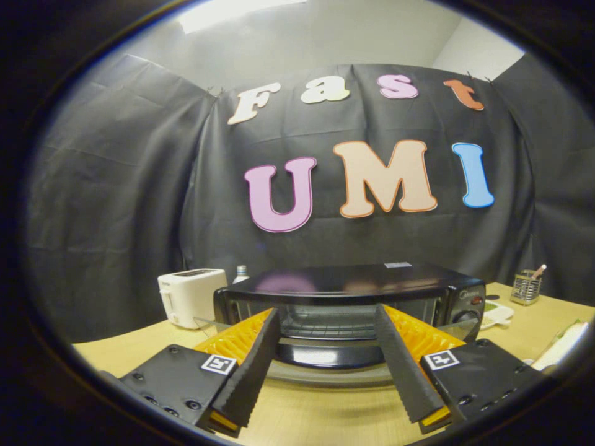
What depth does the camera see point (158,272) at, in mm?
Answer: 727 millimetres
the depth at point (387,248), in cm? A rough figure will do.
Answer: 64 centimetres
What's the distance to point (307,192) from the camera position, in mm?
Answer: 735 millimetres
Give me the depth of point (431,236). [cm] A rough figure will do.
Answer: 60 centimetres
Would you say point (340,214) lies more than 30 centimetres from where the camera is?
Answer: yes
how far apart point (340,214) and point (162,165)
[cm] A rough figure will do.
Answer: 86 centimetres
